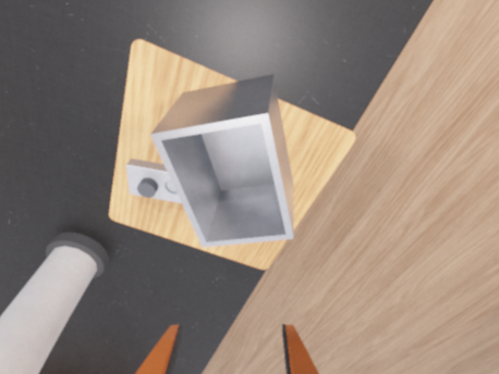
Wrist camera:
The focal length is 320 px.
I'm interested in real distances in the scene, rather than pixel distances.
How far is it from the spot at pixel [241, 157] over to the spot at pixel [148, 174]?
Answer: approximately 4.6 inches
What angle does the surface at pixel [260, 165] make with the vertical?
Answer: approximately 90°
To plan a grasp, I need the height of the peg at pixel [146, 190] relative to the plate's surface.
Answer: approximately 0.5 inches
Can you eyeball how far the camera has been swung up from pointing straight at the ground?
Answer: approximately 36°
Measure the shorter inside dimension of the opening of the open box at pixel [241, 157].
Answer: approximately 3.3 inches
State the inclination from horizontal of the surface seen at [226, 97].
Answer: approximately 90°
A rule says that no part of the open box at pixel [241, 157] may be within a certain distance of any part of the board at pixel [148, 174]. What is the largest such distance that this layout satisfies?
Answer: approximately 1.0 inches
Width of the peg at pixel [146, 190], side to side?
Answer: approximately 0.9 inches
